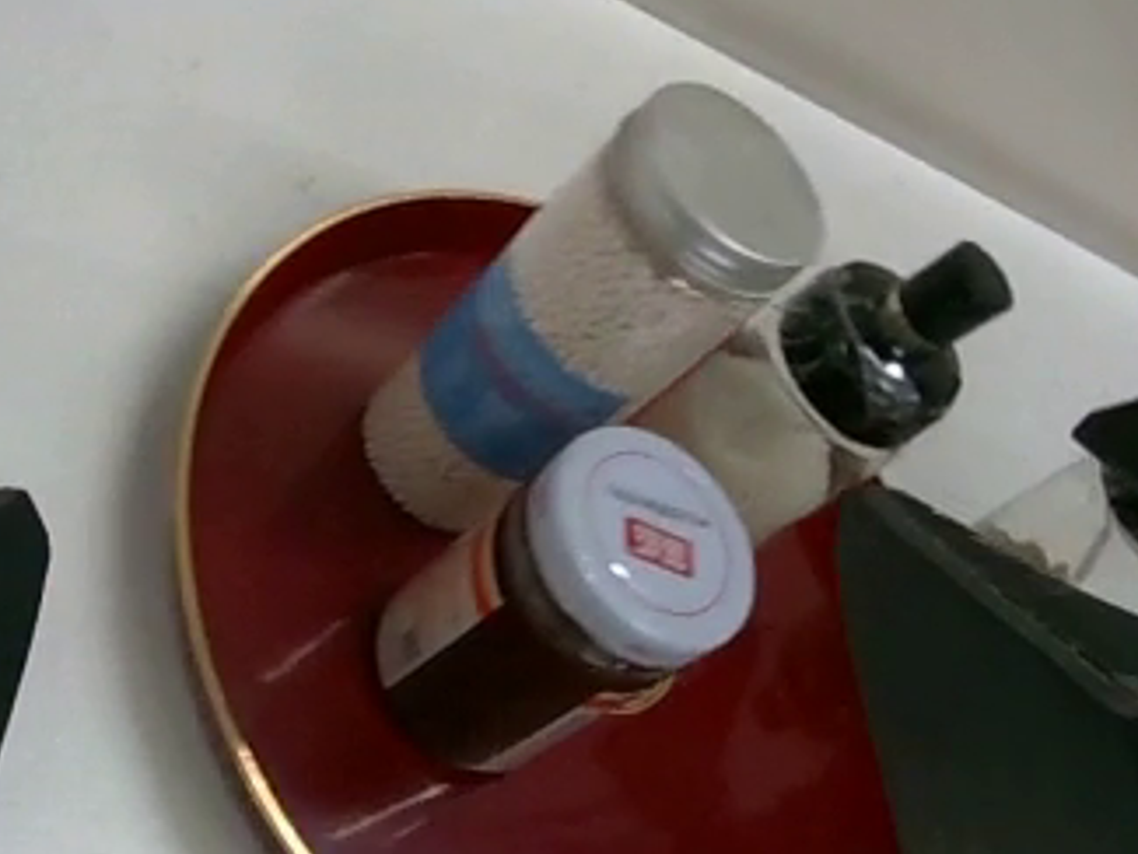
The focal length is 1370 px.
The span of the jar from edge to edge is 6.1 cm.
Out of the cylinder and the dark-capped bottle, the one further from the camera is the dark-capped bottle.
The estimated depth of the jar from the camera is 31.7 cm.
